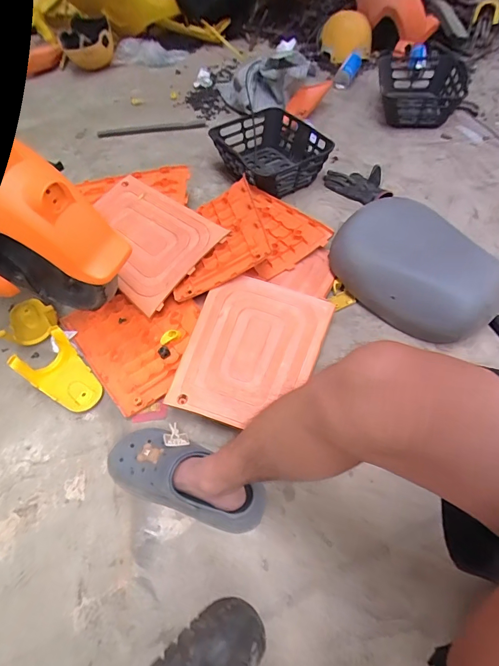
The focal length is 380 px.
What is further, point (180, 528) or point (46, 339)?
point (46, 339)

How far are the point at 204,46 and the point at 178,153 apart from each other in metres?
0.75

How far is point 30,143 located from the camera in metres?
1.35

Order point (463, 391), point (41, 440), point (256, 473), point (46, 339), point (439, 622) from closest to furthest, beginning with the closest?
point (463, 391) → point (256, 473) → point (439, 622) → point (41, 440) → point (46, 339)

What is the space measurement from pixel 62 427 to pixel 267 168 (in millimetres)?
947

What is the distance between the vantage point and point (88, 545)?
2.003ft

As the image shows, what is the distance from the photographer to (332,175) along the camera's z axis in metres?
1.16

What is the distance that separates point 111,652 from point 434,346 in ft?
2.50

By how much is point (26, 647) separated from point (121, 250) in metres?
0.62

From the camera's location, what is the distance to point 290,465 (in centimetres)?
42.4

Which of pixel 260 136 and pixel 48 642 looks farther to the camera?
pixel 260 136

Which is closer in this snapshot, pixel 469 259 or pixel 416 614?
pixel 416 614

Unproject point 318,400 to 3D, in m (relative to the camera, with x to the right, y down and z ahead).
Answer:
(0.063, 0.062, 0.350)

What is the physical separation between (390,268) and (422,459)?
0.59m

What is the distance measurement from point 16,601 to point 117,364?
15.99 inches

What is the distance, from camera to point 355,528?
0.60 metres

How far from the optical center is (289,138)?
1203mm

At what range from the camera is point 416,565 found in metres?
0.57

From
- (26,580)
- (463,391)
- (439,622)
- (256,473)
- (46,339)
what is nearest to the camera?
(463,391)

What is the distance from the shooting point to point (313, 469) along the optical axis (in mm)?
408

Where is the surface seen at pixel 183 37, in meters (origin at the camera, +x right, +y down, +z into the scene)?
(-0.296, -1.320, 1.702)

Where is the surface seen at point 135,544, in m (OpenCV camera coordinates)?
(-0.182, 0.338, 0.607)

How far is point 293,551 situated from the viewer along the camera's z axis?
591 millimetres
